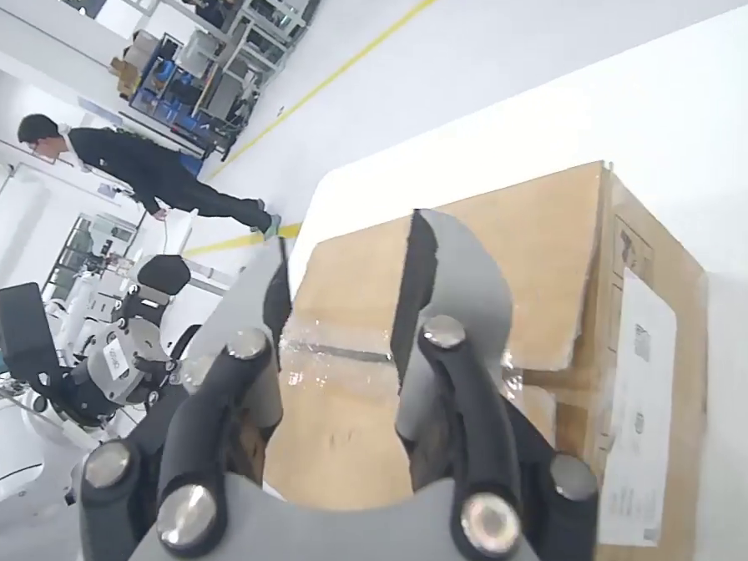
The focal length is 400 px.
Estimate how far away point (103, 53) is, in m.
5.313
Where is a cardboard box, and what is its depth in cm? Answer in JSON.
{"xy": [565, 238], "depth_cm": 20.4}
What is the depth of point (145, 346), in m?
0.369
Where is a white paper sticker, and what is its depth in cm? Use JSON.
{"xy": [635, 471], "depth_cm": 19.0}
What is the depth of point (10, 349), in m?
0.273
